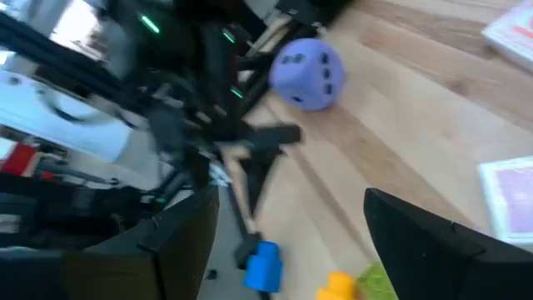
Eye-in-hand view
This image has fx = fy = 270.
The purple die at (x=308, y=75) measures 0.11 m across.
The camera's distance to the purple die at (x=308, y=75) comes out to 0.37 m.
